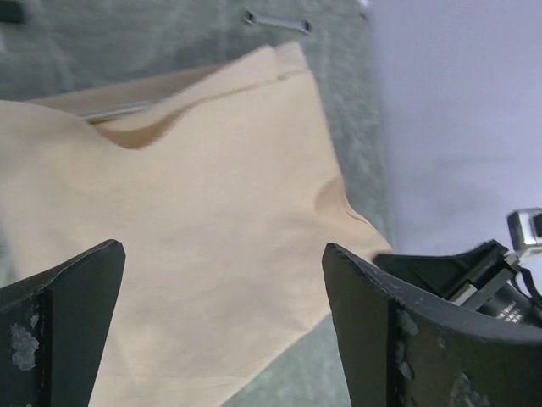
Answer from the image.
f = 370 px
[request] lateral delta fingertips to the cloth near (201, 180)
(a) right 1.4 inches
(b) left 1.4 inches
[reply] b
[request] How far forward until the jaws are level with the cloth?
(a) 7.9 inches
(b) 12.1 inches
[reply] a
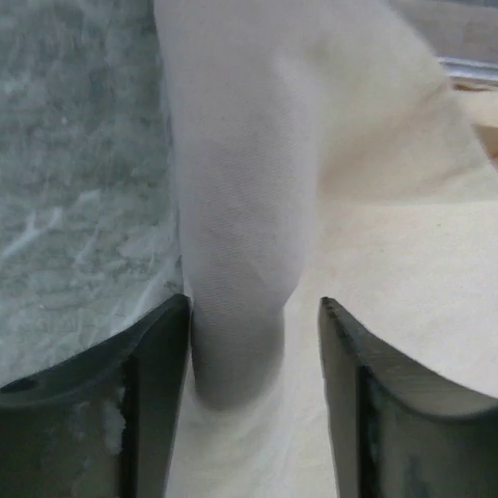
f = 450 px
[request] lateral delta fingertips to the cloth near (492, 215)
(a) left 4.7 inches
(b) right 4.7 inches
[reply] b
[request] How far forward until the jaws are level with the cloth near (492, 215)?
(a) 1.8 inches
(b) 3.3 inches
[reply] b
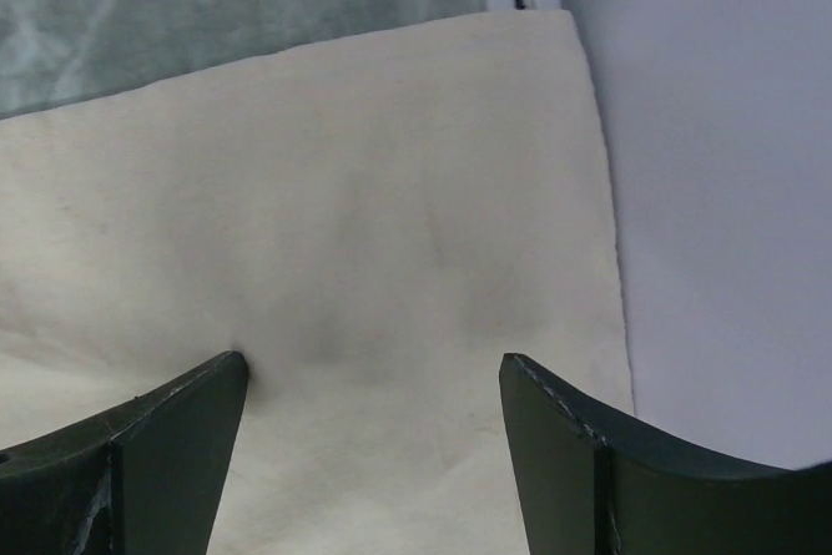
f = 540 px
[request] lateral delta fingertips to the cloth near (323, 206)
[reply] Left 0.6 inches.
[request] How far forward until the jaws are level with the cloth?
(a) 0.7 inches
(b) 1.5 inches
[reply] b
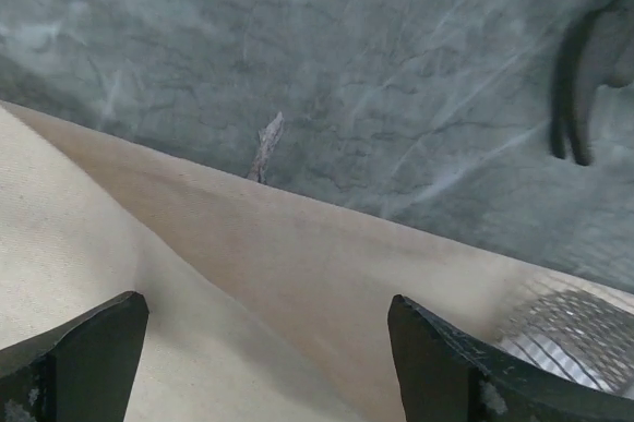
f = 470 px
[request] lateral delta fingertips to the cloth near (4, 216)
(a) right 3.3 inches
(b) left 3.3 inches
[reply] b
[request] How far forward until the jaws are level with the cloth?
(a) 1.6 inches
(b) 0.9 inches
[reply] b
